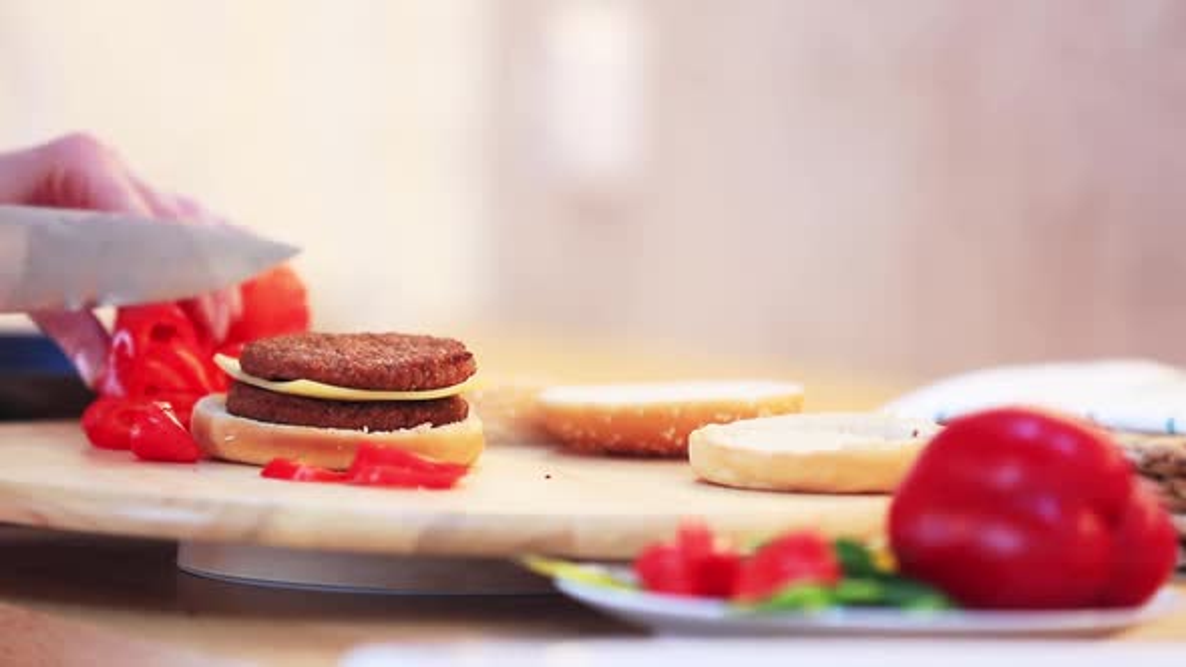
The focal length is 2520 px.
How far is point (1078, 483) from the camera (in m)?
0.710
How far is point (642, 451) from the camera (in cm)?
101.0
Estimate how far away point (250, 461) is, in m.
0.934
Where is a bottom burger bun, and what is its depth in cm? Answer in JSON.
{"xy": [324, 440], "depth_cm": 91.8}
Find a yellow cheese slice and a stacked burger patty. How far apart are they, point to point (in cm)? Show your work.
Yellow cheese slice: at (332, 390), depth ≈ 91.8 cm
Stacked burger patty: at (354, 374), depth ≈ 91.6 cm
Offset across the image ≈ 1.0 cm
Depth offset = 91.8 − 91.6 = 0.2 cm
Straight-line distance = √(offset across the image² + depth offset²) = √(1.0² + 0.2²) = 1.0 cm
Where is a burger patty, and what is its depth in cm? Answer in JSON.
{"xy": [342, 410], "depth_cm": 92.6}
